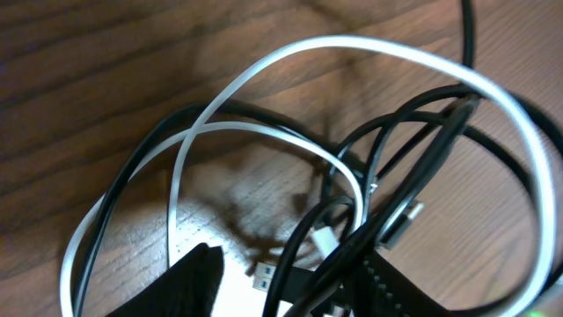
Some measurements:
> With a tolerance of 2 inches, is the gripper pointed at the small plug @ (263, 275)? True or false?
true
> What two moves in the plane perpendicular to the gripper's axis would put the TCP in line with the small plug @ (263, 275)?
left 0.3 inches, down 1.5 inches
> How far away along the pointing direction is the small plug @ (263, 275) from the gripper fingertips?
1 inch
